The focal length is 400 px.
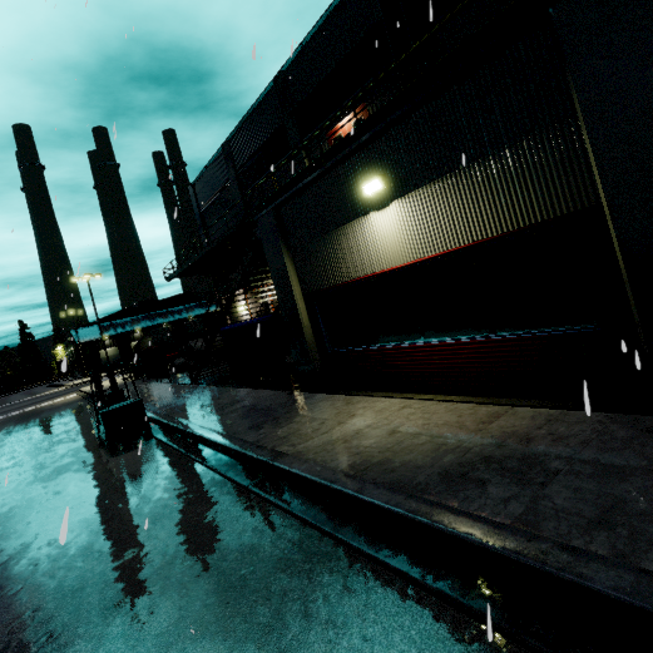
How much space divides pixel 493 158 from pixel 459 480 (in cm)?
445

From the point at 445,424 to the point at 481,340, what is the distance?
1.66 meters

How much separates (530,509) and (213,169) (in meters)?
31.8

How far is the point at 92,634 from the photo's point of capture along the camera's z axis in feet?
12.8

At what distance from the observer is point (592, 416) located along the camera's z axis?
5081 millimetres

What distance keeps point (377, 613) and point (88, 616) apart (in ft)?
9.87

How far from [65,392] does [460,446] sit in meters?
47.4

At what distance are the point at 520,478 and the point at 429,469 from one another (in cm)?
99

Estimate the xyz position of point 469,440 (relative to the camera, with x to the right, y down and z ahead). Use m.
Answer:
(1.80, 1.42, 5.29)

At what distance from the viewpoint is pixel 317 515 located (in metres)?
4.82

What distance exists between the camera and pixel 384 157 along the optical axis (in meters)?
7.33

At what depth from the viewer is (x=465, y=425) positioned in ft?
19.0

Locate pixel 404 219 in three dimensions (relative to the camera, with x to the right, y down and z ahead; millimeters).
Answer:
(1426, -2002, 7366)

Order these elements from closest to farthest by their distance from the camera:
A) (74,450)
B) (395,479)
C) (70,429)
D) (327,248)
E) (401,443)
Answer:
(395,479) → (401,443) → (327,248) → (74,450) → (70,429)

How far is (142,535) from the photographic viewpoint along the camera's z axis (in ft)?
18.4

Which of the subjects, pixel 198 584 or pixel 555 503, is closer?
pixel 555 503

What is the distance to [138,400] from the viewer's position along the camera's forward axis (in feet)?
35.1

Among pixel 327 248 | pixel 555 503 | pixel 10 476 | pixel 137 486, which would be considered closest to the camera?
pixel 555 503

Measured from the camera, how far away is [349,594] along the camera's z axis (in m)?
3.59

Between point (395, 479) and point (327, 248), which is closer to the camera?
point (395, 479)

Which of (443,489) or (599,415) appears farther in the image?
(599,415)

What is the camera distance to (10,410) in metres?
37.5

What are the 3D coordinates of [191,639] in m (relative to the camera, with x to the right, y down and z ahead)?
(-1.15, 2.61, 3.53)
